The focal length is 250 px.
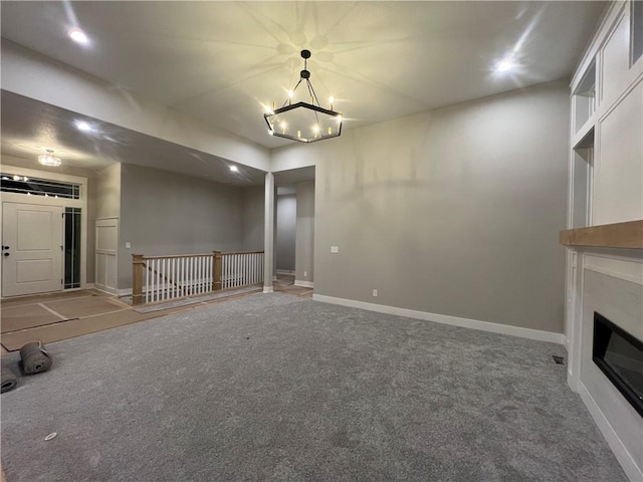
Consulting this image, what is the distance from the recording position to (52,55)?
2.92 m

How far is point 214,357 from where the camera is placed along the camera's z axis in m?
2.75

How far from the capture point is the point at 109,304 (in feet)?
16.1

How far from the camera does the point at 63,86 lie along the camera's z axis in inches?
121

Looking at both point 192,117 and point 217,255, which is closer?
point 192,117

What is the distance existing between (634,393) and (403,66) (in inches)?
135

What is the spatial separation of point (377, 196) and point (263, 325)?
293 cm

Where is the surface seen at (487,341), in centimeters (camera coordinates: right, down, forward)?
(214, 130, 322)

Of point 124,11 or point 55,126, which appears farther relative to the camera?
point 55,126

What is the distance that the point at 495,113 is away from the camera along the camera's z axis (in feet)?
11.8

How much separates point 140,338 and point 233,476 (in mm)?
2647

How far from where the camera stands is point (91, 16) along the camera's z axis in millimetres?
2385

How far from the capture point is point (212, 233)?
7656 millimetres

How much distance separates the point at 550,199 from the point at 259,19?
3985mm

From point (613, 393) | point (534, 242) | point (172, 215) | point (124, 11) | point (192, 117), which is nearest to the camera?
point (613, 393)

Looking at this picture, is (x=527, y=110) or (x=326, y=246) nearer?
(x=527, y=110)

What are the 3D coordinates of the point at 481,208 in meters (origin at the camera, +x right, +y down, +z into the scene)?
(2.35, -0.48, 3.68)

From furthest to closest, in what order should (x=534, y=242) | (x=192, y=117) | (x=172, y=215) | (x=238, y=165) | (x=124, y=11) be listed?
(x=172, y=215)
(x=238, y=165)
(x=192, y=117)
(x=534, y=242)
(x=124, y=11)

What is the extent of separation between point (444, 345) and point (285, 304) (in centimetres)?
289

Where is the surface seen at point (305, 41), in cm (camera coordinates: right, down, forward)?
(-16, -209, 263)

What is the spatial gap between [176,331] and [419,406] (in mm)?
3188

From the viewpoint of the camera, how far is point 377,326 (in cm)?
374

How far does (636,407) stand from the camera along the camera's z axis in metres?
1.35
